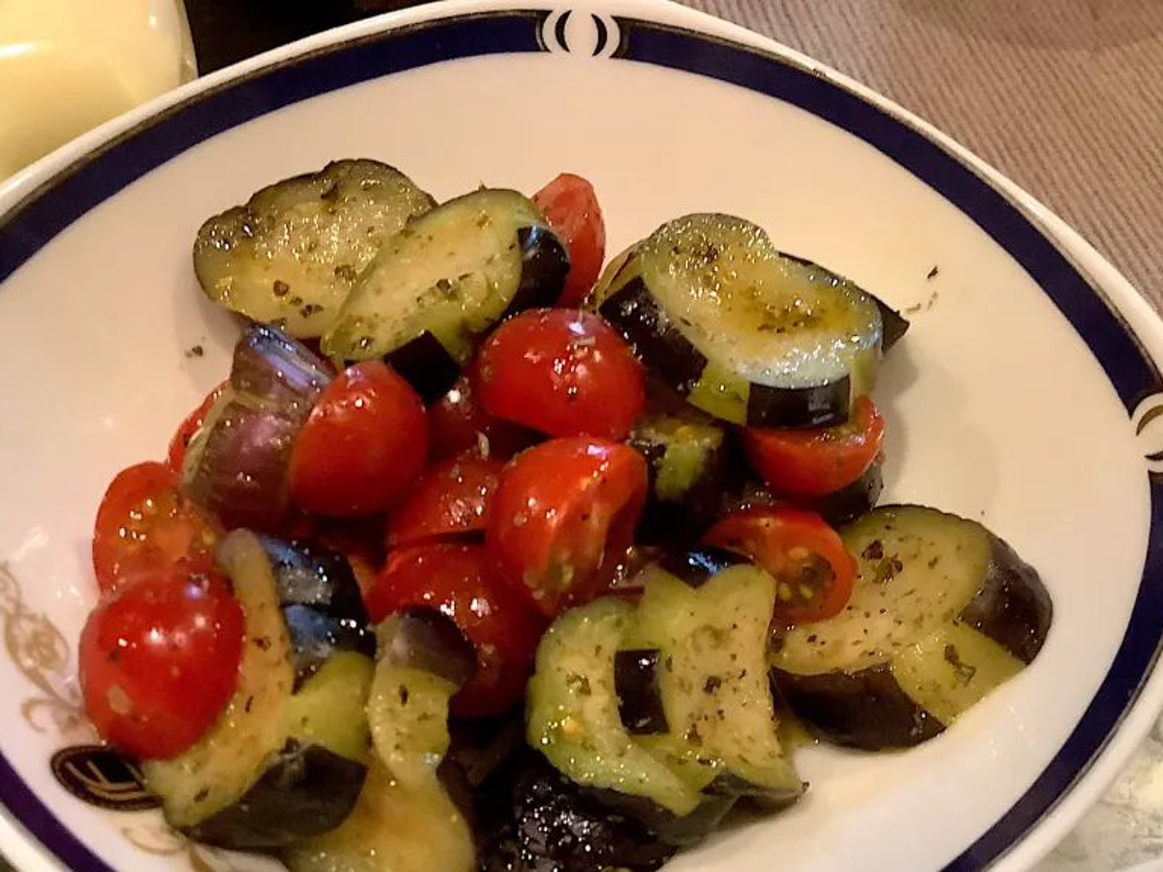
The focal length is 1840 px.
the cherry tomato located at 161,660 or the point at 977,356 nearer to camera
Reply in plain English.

I'd say the cherry tomato located at 161,660.

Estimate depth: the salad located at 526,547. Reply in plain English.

Depth: 11.0 in.

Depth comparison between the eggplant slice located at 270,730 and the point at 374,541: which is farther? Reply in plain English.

I think the point at 374,541.

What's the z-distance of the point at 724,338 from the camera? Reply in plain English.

Looks like 12.0 in.

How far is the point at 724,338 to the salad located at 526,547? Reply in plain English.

I'd say 2.1 in.

